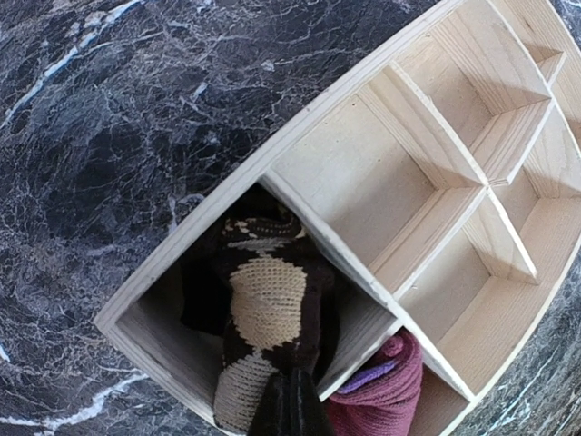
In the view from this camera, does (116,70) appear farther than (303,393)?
Yes

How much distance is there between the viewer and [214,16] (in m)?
0.142

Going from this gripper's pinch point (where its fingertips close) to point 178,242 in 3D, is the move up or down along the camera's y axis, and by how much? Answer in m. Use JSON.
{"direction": "up", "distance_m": 0.044}

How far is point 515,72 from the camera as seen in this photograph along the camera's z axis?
0.424ft

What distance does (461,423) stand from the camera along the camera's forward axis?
18.2 centimetres

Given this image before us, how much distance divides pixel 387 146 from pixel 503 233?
7.9 cm

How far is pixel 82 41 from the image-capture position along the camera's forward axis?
5.12 inches

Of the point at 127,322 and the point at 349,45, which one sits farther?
the point at 349,45

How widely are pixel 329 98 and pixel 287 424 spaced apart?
9.7 centimetres

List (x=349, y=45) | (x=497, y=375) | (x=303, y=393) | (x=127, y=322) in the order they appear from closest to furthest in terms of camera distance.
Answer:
(x=303, y=393)
(x=127, y=322)
(x=497, y=375)
(x=349, y=45)

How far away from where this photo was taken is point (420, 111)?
0.125 m

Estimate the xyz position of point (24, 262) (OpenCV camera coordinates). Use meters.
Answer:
(-0.144, 0.024, 0.130)

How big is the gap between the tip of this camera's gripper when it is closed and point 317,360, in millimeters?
23

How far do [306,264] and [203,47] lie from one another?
0.121 m

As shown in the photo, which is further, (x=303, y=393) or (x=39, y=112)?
(x=39, y=112)

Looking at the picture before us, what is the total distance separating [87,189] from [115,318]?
7.9 cm

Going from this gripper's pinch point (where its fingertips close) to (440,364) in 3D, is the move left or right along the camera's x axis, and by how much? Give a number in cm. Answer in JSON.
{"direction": "right", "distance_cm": 6.6}

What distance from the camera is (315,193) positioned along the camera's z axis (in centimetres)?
15.2

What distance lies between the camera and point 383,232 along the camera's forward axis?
159 mm

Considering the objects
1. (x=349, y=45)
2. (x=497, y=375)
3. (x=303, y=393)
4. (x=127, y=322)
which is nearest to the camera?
(x=303, y=393)

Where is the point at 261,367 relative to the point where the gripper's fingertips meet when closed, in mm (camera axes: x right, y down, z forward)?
(-9, -1, 8)

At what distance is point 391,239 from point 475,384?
0.301 ft

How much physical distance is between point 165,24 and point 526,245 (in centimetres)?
25.7

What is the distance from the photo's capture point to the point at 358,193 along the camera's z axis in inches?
6.13

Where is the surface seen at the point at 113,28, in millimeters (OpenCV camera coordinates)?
(-94, -106, 133)

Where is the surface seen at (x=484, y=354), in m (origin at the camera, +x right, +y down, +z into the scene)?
(0.109, 0.073, 0.134)

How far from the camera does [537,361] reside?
19.4 centimetres
